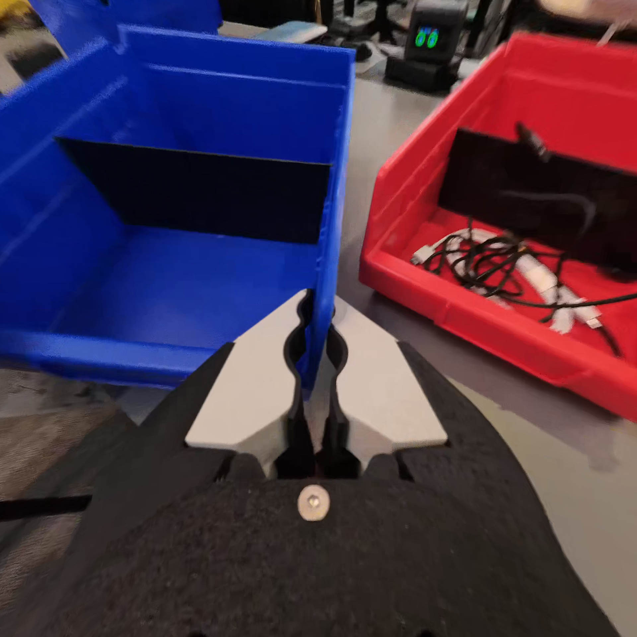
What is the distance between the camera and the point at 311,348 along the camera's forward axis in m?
0.121

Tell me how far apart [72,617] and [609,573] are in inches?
8.95

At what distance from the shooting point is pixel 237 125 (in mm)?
285

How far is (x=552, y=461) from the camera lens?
0.536ft

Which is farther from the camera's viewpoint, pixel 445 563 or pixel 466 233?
pixel 466 233

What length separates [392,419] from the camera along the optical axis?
0.069 metres

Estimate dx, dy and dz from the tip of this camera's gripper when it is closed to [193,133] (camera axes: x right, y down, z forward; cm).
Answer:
(-13.6, -18.7, 14.0)

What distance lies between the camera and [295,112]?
27.2 centimetres

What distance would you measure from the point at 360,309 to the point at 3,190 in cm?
24.6

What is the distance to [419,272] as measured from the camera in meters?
0.175

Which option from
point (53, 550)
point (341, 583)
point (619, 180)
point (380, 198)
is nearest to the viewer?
point (341, 583)

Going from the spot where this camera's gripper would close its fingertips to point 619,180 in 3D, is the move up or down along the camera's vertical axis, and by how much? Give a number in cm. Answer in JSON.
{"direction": "up", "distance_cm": 8.2}

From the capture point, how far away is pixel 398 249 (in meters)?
0.236

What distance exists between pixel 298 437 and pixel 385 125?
427 mm

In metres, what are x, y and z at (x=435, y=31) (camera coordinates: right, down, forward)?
(0.173, -0.427, 0.397)

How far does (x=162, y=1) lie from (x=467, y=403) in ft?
2.742

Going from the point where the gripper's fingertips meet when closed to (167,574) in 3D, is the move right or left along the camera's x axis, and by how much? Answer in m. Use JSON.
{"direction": "left", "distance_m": 0.023}

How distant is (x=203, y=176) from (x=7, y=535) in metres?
1.107

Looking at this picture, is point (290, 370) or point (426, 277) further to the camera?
point (426, 277)

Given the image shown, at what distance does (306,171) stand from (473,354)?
18.1 centimetres

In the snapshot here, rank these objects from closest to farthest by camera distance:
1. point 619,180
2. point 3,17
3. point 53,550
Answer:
point 619,180 → point 53,550 → point 3,17

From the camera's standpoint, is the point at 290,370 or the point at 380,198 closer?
the point at 290,370

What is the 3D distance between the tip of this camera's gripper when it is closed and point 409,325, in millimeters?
99

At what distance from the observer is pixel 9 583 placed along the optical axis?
2.136 feet

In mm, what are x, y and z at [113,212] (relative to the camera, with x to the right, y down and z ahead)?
(-181, -93, 236)

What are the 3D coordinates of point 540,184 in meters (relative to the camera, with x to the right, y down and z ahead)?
(0.180, -0.108, 0.216)

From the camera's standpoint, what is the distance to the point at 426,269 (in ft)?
0.772
